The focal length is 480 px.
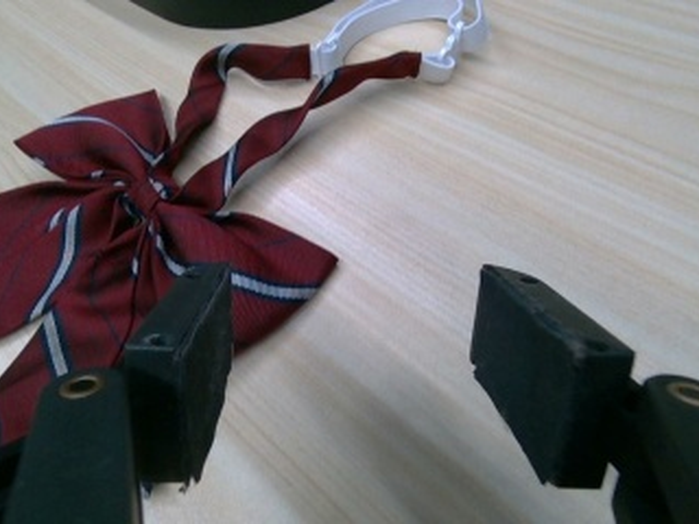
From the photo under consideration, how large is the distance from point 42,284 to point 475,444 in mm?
149

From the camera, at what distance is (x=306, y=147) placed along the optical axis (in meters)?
0.180

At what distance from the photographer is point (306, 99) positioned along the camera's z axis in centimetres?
19.2

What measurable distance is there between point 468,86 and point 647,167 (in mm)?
67

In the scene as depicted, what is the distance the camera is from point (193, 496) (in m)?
0.125

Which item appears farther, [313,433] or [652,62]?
[652,62]

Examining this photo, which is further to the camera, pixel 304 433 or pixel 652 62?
pixel 652 62

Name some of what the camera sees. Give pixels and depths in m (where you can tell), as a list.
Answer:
- clasp (437, 66): 0.186 m
- bow tie (108, 256)

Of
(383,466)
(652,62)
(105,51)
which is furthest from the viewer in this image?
(105,51)

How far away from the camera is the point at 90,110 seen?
18.6 cm

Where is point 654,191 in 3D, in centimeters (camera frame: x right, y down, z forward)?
(9.5, -2.2, 15.7)

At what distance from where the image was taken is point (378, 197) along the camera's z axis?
0.166 metres

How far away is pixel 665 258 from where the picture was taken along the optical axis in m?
0.146

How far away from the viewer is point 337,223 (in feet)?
0.533

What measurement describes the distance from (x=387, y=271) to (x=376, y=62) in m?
0.084

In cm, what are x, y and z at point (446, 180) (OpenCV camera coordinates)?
(3.3, -2.8, 16.7)

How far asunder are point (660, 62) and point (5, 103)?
28.1 cm

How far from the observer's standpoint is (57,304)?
15.1 centimetres
